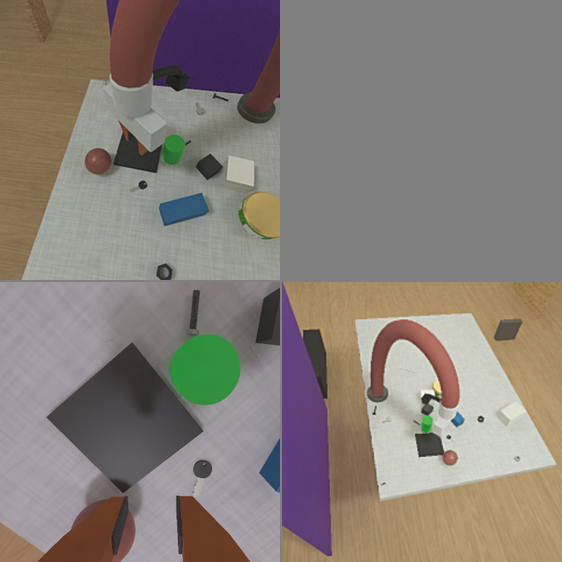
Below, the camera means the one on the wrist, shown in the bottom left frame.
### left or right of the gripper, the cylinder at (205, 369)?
Right, I think.

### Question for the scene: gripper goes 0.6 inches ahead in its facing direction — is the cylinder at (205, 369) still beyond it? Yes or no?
Yes

